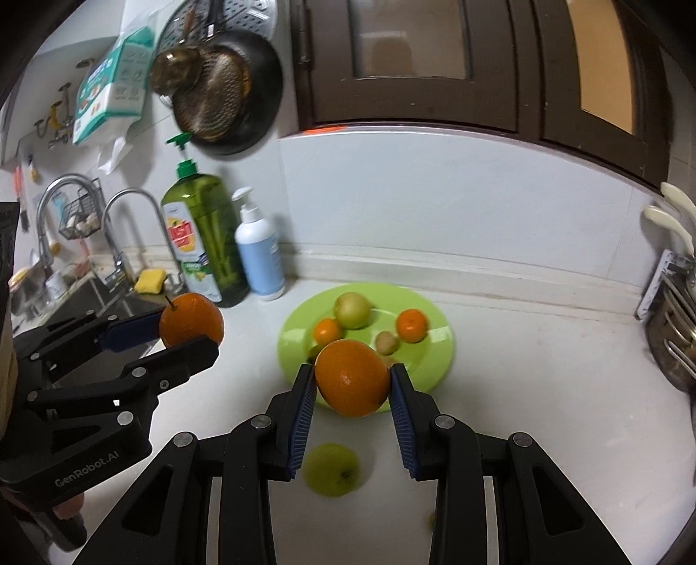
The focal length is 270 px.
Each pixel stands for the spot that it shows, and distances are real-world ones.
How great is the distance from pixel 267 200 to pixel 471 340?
1.283ft

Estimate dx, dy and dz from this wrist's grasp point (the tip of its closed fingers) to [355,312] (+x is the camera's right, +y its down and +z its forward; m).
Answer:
(0.002, -0.020, 0.211)

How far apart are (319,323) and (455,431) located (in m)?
0.28

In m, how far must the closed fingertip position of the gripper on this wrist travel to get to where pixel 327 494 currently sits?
0.14

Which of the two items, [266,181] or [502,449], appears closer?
[502,449]

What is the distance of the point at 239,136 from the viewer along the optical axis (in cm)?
33.1

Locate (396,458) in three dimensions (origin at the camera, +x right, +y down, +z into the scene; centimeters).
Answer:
(4.2, 15.4, 22.4)

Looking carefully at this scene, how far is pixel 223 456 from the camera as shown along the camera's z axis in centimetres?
6.3

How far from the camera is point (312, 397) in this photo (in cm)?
10.8

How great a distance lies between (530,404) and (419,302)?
0.21 metres

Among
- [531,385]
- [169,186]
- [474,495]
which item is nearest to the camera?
[474,495]

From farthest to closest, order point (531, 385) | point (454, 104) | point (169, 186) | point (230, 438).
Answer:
point (169, 186)
point (454, 104)
point (531, 385)
point (230, 438)

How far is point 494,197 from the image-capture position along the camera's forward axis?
0.33 m

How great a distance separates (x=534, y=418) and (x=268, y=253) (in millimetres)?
421

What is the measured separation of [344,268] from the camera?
0.45 m

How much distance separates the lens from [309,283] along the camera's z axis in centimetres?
47.2

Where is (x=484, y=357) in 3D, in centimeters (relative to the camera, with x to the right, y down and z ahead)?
(17.3, 7.6, 31.4)

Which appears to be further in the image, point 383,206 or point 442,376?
point 383,206

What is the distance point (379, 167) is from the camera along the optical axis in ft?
1.14

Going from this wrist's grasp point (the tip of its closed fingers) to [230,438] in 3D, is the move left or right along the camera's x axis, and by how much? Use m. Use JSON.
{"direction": "left", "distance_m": 0.038}

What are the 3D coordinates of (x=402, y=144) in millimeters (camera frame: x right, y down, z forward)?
(69, -212, 320)

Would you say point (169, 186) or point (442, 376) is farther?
point (169, 186)

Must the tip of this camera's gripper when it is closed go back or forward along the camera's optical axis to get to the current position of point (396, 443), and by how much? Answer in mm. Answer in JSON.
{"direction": "forward", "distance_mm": 108}

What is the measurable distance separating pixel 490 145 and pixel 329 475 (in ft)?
1.37

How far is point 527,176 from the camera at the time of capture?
0.957ft

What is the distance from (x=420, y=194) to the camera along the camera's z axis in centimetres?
35.8

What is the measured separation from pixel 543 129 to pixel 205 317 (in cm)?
50.2
